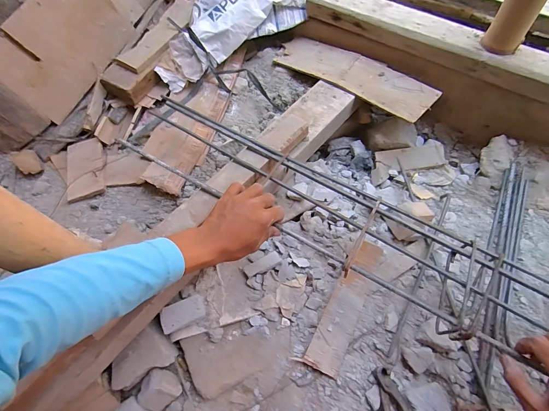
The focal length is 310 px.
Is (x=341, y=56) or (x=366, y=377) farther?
(x=341, y=56)

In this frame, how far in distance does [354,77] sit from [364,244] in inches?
15.97

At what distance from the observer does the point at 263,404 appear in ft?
1.762

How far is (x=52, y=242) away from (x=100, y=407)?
13.97 inches

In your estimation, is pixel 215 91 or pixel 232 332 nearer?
pixel 232 332

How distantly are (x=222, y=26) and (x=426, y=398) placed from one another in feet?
2.957

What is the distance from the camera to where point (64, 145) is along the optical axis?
0.767m

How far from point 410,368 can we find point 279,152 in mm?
457

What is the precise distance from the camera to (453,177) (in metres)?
0.714

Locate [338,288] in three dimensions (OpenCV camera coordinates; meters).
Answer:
(0.120, 0.157, 0.578)

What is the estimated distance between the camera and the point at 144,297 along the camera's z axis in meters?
0.337

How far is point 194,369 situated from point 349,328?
11.16 inches

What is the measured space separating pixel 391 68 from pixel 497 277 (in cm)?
51.8

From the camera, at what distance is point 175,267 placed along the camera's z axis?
0.362 meters

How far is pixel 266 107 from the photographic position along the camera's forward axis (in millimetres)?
793

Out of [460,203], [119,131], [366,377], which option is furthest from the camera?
[119,131]

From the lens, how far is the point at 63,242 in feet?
1.161

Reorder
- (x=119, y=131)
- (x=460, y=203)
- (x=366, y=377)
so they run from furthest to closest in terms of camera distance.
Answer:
(x=119, y=131), (x=460, y=203), (x=366, y=377)

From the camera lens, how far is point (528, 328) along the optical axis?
54.2 cm

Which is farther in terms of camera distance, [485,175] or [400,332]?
[485,175]

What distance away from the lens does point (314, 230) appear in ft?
2.142

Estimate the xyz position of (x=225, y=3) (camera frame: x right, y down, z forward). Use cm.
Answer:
(-12.5, -51.4, 78.3)

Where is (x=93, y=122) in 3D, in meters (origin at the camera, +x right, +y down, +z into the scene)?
(-0.460, -0.210, 0.781)
